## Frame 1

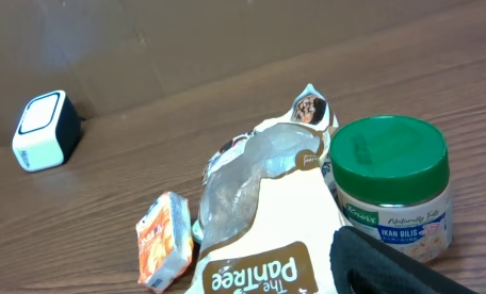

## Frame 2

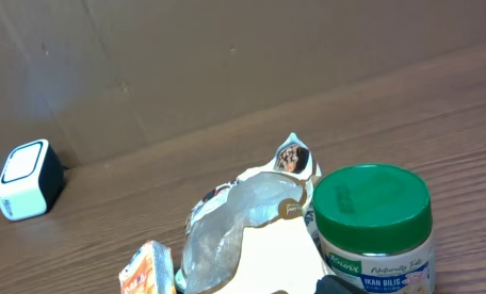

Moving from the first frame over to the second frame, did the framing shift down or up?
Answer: Up
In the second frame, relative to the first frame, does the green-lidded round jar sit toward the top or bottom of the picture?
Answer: Bottom
